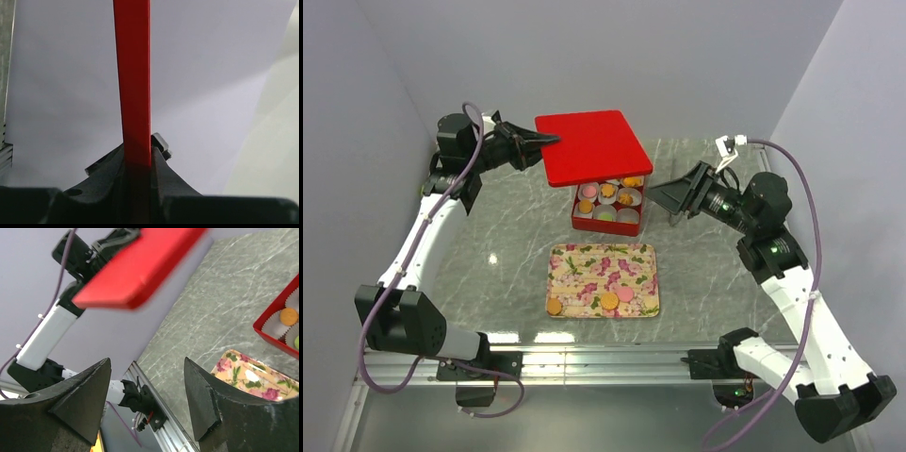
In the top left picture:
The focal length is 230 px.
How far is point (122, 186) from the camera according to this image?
0.080m

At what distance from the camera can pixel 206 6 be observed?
2.585 ft

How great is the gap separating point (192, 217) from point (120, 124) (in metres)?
0.827

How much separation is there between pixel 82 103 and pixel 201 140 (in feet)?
1.536

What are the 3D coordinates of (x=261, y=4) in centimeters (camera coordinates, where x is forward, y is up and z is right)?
(79.6, 36.6, 38.1)

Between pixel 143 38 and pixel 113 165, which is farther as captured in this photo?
pixel 113 165

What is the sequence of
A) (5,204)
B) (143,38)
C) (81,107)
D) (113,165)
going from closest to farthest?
(5,204)
(143,38)
(113,165)
(81,107)

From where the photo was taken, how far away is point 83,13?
771 millimetres

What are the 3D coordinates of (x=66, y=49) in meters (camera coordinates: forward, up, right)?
(0.790, 0.210, -0.280)

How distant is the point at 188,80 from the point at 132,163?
767 millimetres

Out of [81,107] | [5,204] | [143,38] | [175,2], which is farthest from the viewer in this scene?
[81,107]

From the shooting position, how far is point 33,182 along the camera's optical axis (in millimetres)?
876

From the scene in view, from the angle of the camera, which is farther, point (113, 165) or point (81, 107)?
point (81, 107)

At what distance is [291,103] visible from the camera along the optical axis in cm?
94.5

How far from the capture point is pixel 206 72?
840 millimetres

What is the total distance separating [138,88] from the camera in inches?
3.52

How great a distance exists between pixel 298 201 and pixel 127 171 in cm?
125.9

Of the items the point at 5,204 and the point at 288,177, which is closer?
the point at 5,204

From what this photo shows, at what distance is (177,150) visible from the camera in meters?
0.901

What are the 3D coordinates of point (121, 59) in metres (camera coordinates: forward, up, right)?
(0.085, 0.019, -0.010)

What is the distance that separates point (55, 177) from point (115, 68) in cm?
47.2

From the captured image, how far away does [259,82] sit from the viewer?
0.861 meters

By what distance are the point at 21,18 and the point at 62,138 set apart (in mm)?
422
